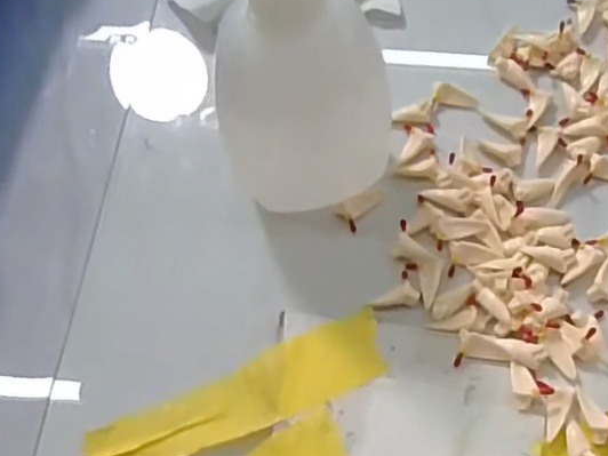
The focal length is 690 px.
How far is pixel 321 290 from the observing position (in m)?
0.20

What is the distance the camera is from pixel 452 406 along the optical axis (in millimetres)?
175

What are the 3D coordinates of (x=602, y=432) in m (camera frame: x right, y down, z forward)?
(0.077, 0.053, 0.164)

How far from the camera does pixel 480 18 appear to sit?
0.24m

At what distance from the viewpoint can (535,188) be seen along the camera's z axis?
0.666 feet

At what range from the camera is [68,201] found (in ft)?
0.75

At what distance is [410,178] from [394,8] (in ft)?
0.22

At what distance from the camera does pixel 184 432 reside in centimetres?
18.5

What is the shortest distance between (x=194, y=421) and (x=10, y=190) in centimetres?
9.4

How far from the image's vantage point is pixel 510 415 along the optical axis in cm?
17.2

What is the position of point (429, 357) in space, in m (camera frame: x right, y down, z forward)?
(0.034, 0.036, 0.184)

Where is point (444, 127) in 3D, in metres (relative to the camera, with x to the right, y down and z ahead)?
(0.046, -0.032, 0.223)

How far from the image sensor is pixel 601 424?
0.17 meters

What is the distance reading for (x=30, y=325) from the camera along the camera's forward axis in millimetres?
205
